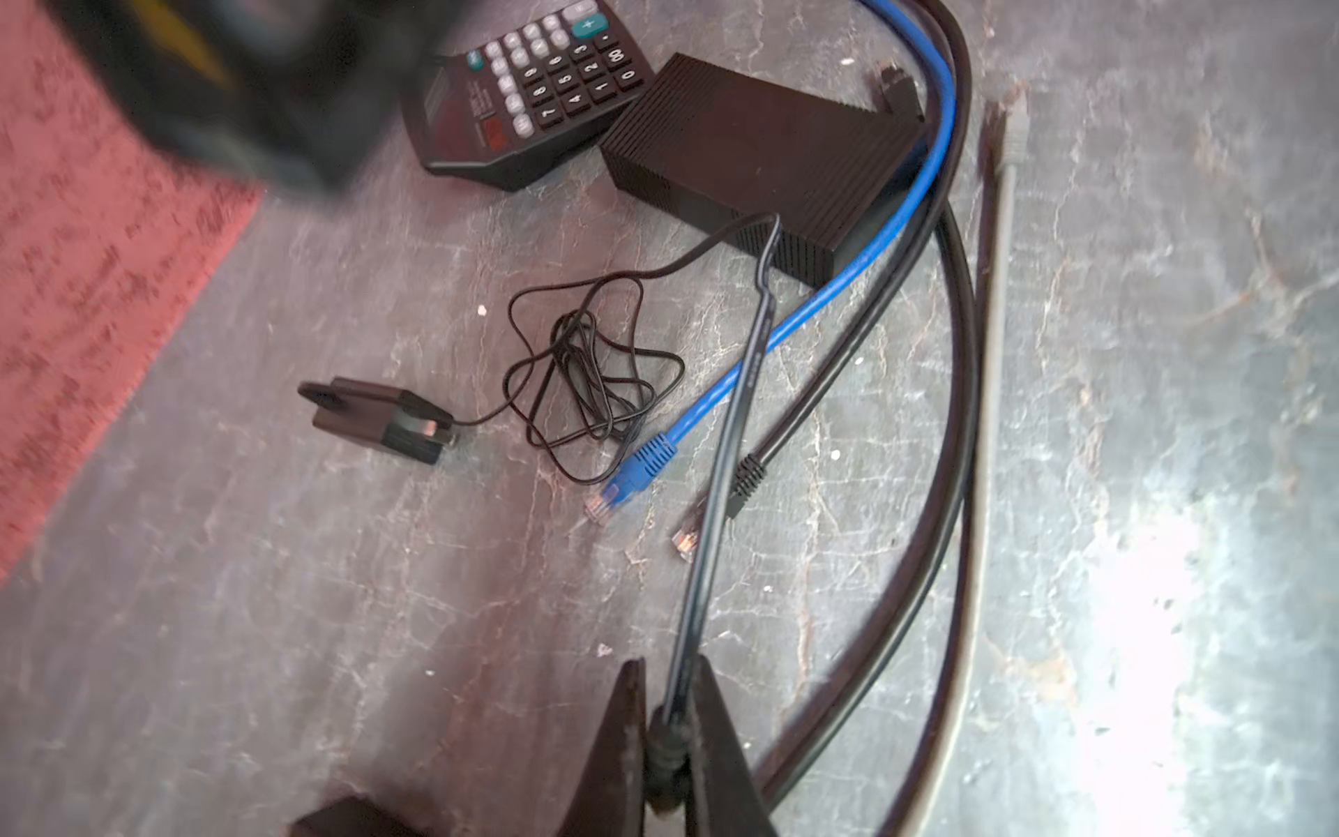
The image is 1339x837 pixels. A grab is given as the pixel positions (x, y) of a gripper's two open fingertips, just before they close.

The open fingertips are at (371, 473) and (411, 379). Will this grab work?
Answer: Yes

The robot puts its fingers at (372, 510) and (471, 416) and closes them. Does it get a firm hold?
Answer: No

